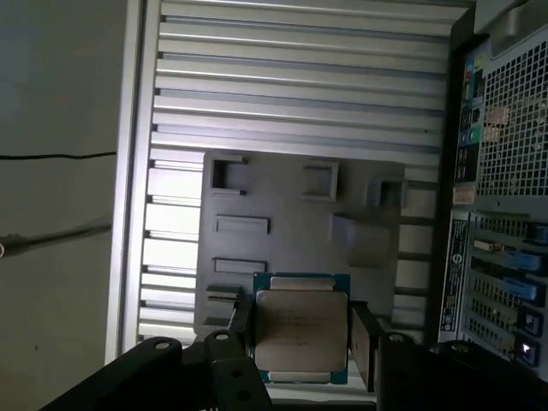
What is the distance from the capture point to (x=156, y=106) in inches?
14.69

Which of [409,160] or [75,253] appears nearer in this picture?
[409,160]

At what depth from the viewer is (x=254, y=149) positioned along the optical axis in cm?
37.2

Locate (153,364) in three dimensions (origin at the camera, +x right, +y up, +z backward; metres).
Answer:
(-0.034, -0.043, -0.094)

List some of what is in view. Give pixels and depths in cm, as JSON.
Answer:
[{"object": "cpu", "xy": [301, 330], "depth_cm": 15.6}]

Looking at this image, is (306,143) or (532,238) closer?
(532,238)

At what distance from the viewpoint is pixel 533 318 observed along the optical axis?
0.228 m

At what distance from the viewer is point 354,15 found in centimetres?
36.4

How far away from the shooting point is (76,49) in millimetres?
1211

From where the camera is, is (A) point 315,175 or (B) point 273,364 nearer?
(B) point 273,364

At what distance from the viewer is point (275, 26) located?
1.205 feet

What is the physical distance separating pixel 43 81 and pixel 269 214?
1.280 meters

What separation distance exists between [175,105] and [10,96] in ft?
4.060

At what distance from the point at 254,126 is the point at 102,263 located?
1095 millimetres

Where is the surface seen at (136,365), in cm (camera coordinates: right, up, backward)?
(-3.8, -4.3, -9.2)

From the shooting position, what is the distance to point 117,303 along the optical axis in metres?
0.381

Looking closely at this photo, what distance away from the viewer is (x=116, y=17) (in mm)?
1204

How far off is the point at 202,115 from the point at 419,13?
260 mm
